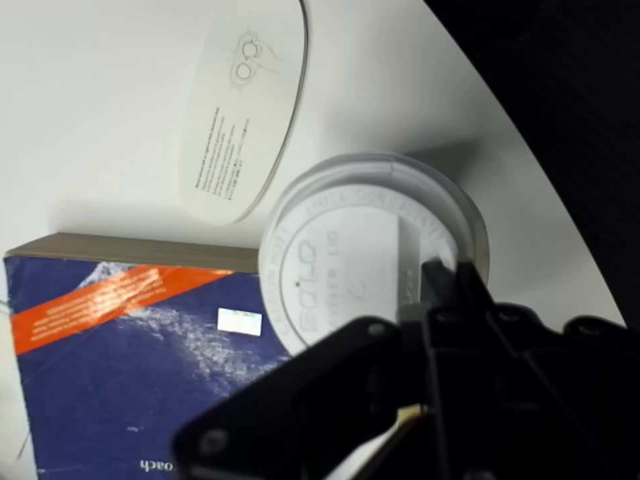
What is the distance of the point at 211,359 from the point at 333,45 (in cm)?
20.2

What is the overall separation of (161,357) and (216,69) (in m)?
0.179

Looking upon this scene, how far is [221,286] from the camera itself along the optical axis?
29.1cm

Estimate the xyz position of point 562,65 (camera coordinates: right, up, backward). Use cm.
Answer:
(51.3, 37.1, -100.2)

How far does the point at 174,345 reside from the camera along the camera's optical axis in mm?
307

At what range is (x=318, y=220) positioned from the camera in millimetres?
184

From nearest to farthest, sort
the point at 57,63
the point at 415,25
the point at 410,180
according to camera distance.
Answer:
the point at 410,180
the point at 415,25
the point at 57,63

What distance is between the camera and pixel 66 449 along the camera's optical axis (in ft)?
1.115

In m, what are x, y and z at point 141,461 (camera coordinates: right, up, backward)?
(-0.118, -0.146, -0.333)

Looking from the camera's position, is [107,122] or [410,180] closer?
[410,180]

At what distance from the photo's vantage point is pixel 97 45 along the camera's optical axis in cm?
31.3

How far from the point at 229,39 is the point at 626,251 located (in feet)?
3.578

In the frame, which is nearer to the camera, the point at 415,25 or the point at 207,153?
the point at 415,25

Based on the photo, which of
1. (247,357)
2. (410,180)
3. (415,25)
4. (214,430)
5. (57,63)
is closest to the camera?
(214,430)

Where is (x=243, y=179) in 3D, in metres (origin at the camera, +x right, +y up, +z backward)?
(-0.048, 0.038, -0.315)

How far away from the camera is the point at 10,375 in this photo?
1.274ft

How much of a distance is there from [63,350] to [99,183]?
0.357 ft

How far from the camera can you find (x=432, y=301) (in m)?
0.145

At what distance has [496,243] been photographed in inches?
11.81

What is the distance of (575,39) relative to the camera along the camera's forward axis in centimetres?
98.5

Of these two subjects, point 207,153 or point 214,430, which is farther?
point 207,153

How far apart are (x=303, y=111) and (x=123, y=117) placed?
0.380 ft

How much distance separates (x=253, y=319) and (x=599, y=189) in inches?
40.13
